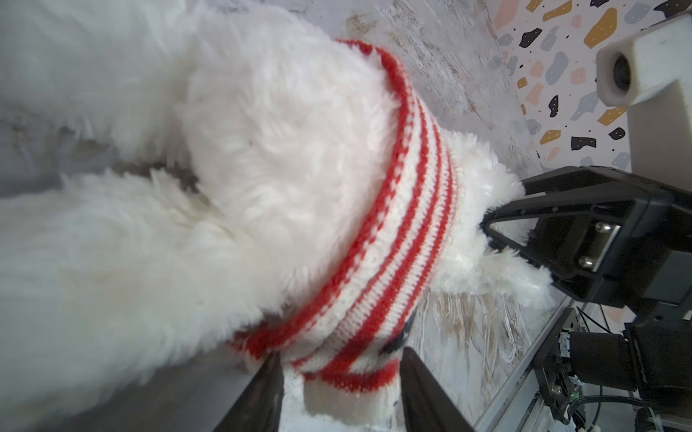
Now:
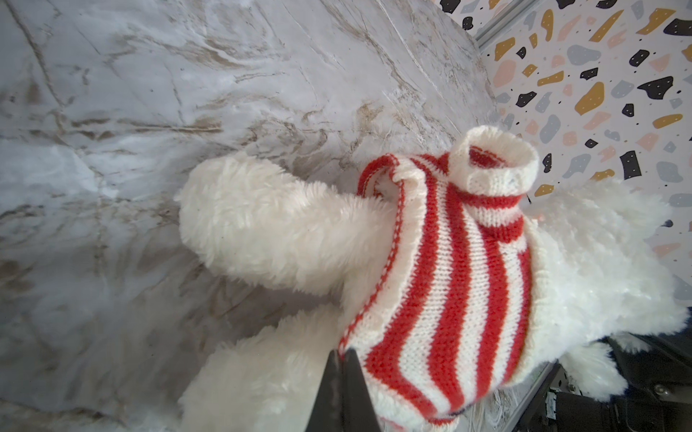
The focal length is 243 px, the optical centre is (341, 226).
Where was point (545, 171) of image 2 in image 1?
[551, 115]
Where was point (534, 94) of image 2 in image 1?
[539, 31]
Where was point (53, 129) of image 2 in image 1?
out of view
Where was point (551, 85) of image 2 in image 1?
[558, 18]
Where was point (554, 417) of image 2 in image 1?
[568, 355]
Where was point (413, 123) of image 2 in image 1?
[411, 46]
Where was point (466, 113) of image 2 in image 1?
[467, 47]
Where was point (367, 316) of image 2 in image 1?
moved
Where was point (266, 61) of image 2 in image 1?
out of view
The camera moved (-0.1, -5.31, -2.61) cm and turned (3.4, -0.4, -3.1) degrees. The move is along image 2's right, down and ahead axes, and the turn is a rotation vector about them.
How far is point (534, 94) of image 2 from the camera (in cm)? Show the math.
Same point in image 1: (539, 31)
Lens distortion: small, but non-square pixels can throw off triangulation
Depth by eye ≈ 61.9 cm
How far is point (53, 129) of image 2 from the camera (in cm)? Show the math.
Same point in image 1: out of view, so can't triangulate
Depth by eye ≈ 13.0 cm
